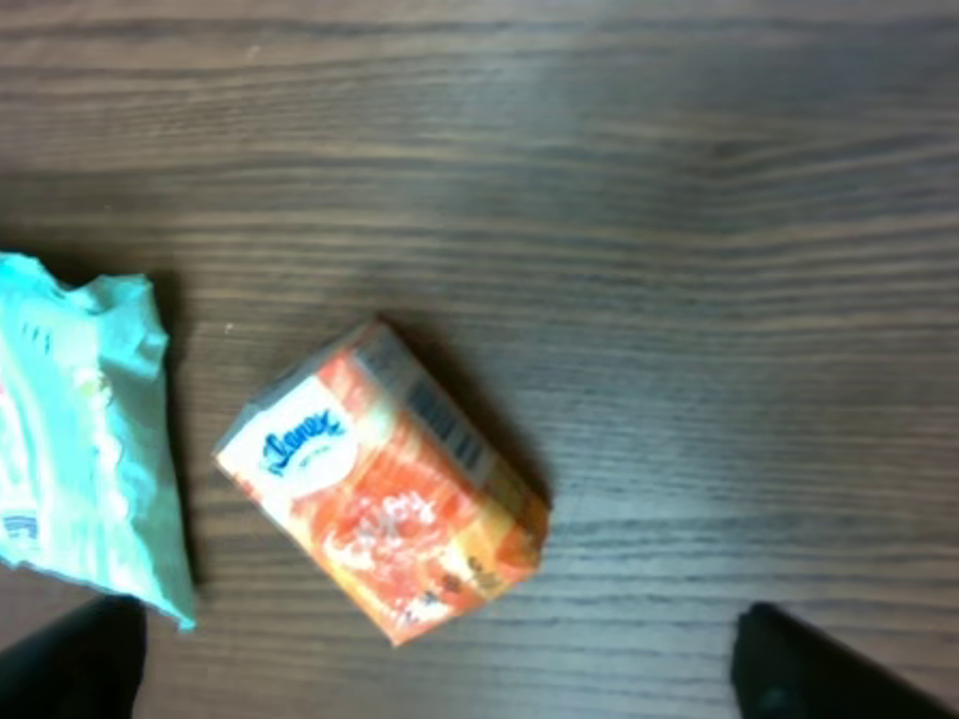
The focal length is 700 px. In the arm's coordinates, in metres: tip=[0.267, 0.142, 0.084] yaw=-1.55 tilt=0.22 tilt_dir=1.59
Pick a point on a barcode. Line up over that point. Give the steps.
Barcode: pixel (431, 405)
Going straight down, the gripper lands at: (524, 371)
Error right in the picture ≈ -0.021 m
Error up in the picture ≈ -0.005 m
Picture right, in the arm's axes = (cos(yaw), sin(yaw)) = (cos(-1.55), sin(-1.55)) = (0.021, -1.000)
Picture up, in the arm's axes = (-sin(yaw), cos(yaw)) = (1.000, 0.021)
Move = error right × picture right + error up × picture up = -0.021 × (0.021, -1.000) + (-0.005) × (1.000, 0.021) = (-0.005, 0.021) m
Target = tip + move = (0.267, 0.142) + (-0.005, 0.021) = (0.262, 0.163) m
Distance to move = √((-0.005)² + 0.021²) = 0.022 m
Lined up to begin with (within 0.02 m)? 0.022 ≥ 0.02, so no
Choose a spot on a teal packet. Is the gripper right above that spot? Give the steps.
Teal packet: pixel (46, 349)
Going straight down, the gripper lands at: (524, 371)
Error right in the picture ≈ -0.117 m
Error up in the picture ≈ 0.006 m
Picture right, in the arm's axes = (cos(yaw), sin(yaw)) = (cos(-1.55), sin(-1.55)) = (0.021, -1.000)
Picture up, in the arm's axes = (-sin(yaw), cos(yaw)) = (1.000, 0.021)
Move = error right × picture right + error up × picture up = -0.117 × (0.021, -1.000) + 0.006 × (1.000, 0.021) = (0.004, 0.117) m
Target = tip + move = (0.267, 0.142) + (0.004, 0.117) = (0.271, 0.259) m
Distance to move = √(0.004² + 0.117²) = 0.117 m
Lined up (within 0.02 m)? 0.117 ≥ 0.02, so no
